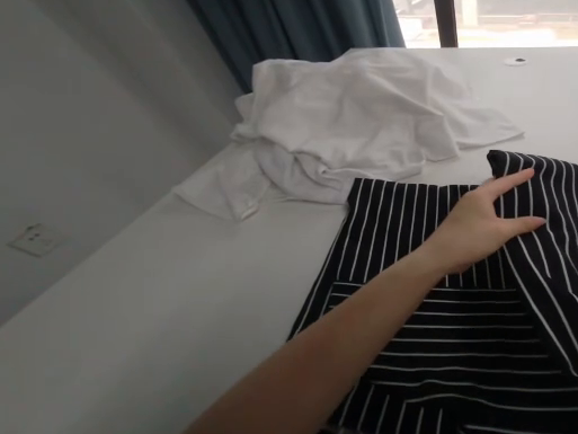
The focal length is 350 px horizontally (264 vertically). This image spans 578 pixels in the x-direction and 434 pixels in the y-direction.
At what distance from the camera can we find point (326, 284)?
0.417 metres

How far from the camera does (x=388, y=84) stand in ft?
1.698

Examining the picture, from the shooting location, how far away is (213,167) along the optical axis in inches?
25.51

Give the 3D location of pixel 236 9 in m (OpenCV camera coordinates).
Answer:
(-0.186, -0.921, 1.296)

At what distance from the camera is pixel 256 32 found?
4.421ft

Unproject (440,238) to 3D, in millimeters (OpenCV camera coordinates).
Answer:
(107, 25, 261)

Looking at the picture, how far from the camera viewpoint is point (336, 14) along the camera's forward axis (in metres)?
1.163

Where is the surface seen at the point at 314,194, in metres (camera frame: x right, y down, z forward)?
(0.031, -0.040, 0.537)

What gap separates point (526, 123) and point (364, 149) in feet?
0.976

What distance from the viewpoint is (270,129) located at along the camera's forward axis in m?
0.548

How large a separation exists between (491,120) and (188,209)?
19.85 inches

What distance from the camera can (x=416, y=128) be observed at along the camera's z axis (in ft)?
1.759

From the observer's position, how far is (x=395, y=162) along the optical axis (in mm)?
514

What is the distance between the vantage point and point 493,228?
0.804ft

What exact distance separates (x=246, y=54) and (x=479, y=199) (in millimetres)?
1416
